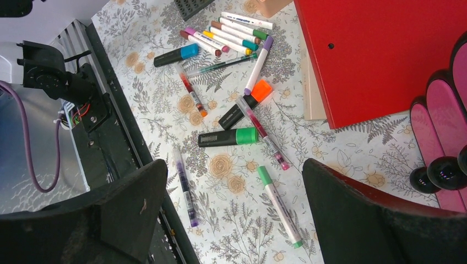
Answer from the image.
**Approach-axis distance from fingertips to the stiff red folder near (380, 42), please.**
Around 21.1 centimeters.

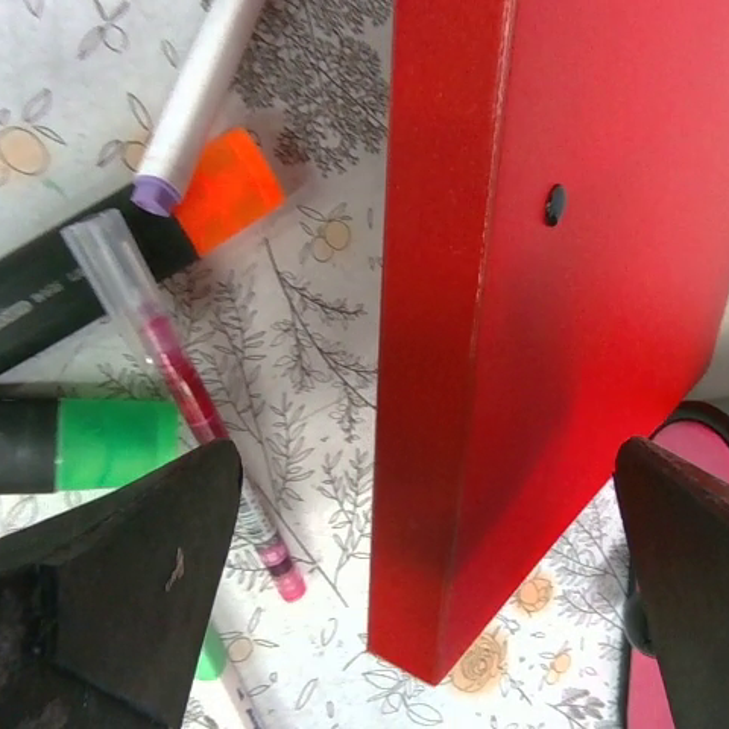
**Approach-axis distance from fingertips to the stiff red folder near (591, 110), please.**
Around 3.7 centimeters.

